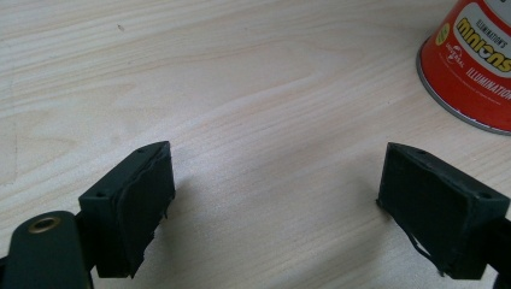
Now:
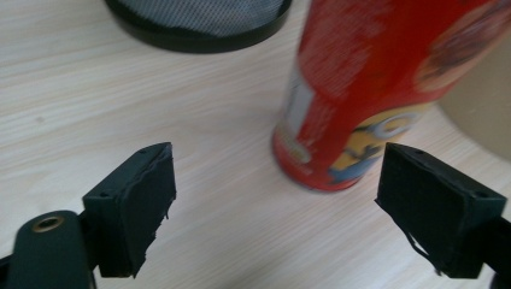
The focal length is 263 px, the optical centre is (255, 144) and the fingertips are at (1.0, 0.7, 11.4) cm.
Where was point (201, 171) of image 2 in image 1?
[327, 95]
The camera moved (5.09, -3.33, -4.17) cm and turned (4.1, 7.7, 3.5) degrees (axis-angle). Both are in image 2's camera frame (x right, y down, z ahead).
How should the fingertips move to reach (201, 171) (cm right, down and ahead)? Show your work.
Match in image 1: (327, 95)
Lens distortion: small
Without the rotation = (327, 95) rotated by (-4.1, -7.7, -3.5) degrees = (287, 112)
Parallax in x = 287 - 201 = 86 px
Pixels from centre = 287 - 255 = 32 px
Depth = (focal length * move right - pixels from centre * move ahead) / parallax = (263 * 5.09 - 32 * (-4.17)) / 86 = (1338.67 - (-133.44)) / 86 = 1472.11 / 86 = 17.1 cm
Right of the camera = (x - centre x) * depth / focal length = (201 - 255) * 17.1 / 263 = -3.5 cm
Down from the camera = (y - centre y) * depth / focal length = (171 - 144) * 17.1 / 263 = 1.8 cm
Offset = (right, down, depth) - fingertips = (-3.5, 1.8, 17.1) - (1.0, 0.7, 11.4) = (-4.5, 1.1, 5.7) cm
Between the fingers? no
